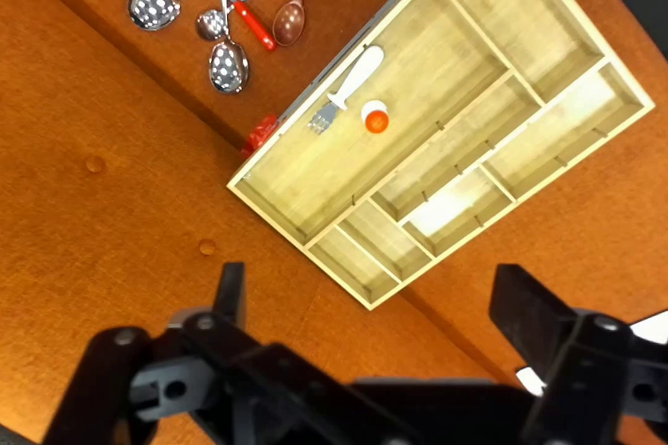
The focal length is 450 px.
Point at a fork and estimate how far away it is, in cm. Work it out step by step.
Location: (370, 59)
Endpoints: (313, 130), (381, 49)
Size in pixels = √((381 − 313)² + (130 − 49)²) = 106 px
True size ≈ 13.8 cm
Depth = focal length × true size / size in pixels = 450 × 13.8 / 106 = 58.6 cm
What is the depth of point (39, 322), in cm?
50.4
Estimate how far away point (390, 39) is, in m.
0.567
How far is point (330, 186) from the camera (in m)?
0.679
